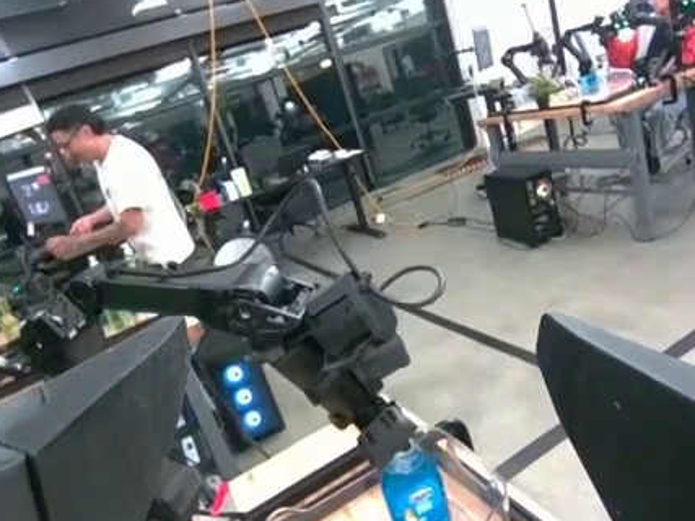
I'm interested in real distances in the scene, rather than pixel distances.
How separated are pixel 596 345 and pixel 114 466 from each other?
0.079 meters

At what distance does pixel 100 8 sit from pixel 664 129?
4270 mm

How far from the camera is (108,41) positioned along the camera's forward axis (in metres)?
4.303

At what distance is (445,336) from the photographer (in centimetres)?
287.6

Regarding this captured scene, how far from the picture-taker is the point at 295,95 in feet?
16.131

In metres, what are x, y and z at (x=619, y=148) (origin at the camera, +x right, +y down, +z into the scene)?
(1.677, -0.690, 3.309)

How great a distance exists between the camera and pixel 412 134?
215.83 inches

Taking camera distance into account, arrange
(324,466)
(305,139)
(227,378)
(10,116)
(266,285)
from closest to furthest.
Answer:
1. (266,285)
2. (324,466)
3. (227,378)
4. (10,116)
5. (305,139)

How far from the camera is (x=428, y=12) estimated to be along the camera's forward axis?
5.324 metres

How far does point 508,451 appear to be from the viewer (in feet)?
6.398

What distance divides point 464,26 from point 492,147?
201.2 cm

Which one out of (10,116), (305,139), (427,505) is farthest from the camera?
(305,139)

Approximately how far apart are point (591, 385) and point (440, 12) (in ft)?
19.419

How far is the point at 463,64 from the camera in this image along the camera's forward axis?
5.286 meters

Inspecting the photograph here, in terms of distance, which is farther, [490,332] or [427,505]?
[490,332]

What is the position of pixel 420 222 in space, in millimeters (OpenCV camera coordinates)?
(655, -347, 4813)

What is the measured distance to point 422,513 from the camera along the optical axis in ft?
2.020

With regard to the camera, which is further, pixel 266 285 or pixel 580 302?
pixel 580 302

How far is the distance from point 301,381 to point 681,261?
296.6 cm

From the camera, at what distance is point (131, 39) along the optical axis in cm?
435.9

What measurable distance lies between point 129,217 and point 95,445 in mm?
2330

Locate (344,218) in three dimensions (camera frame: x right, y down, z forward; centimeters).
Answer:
(-3.9, -42.9, 545.8)

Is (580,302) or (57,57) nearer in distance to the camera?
(580,302)
